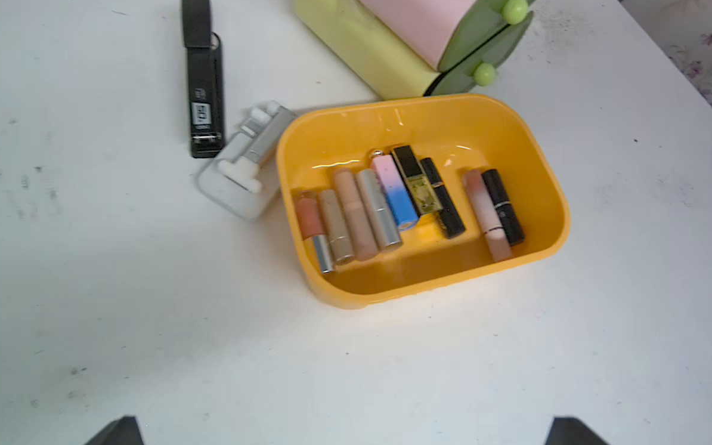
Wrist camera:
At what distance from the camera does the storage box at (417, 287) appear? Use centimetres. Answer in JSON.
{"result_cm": 29.3}
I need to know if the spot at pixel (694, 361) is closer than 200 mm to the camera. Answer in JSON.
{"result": false}
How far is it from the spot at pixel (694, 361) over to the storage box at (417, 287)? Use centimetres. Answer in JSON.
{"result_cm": 31.1}
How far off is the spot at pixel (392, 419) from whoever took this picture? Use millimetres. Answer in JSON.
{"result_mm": 316}
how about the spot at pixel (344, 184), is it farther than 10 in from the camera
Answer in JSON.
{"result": true}
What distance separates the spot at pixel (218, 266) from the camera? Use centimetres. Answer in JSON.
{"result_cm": 33.8}
